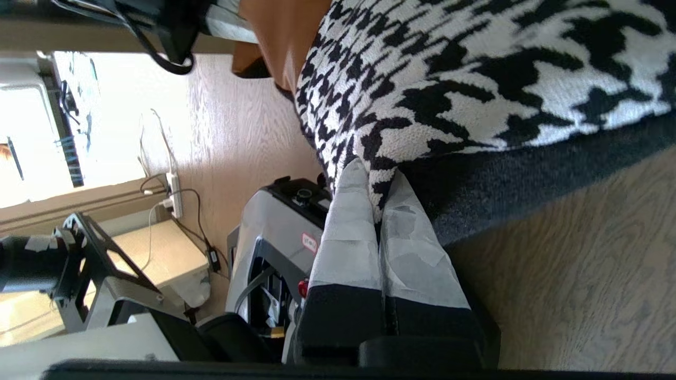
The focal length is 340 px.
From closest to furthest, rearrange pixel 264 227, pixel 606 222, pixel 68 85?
pixel 606 222, pixel 264 227, pixel 68 85

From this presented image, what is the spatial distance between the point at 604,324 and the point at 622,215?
16.6 centimetres

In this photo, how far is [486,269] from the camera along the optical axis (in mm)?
586

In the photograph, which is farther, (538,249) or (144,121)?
(144,121)

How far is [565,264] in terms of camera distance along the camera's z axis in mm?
495

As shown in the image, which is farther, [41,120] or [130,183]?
[41,120]

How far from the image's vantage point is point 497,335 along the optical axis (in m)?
0.548

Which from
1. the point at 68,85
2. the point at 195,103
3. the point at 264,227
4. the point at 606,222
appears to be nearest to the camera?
the point at 606,222

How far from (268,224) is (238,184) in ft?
2.040

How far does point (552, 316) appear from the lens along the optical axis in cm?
52.8

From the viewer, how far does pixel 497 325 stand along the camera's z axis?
1.957ft

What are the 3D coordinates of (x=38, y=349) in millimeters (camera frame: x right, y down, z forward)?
(-303, 161, 342)

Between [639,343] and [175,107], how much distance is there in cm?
147.2

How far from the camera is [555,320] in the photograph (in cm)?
52.5

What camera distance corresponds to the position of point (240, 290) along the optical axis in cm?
69.6

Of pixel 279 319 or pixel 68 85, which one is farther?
pixel 68 85

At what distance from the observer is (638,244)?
0.429m

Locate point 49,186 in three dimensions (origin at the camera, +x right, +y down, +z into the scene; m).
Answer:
(-2.442, -0.030, 2.859)

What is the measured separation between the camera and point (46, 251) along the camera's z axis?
0.537 metres

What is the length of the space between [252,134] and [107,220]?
963mm

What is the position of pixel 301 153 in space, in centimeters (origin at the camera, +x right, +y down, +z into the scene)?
(-9.3, -9.2, 86.0)

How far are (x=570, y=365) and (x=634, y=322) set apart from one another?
0.412ft

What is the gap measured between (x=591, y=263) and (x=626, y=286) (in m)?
0.046
